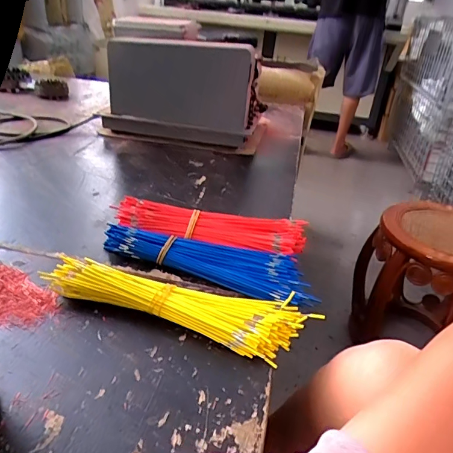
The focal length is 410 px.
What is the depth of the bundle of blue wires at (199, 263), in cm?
49.9
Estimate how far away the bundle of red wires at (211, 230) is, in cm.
55.8
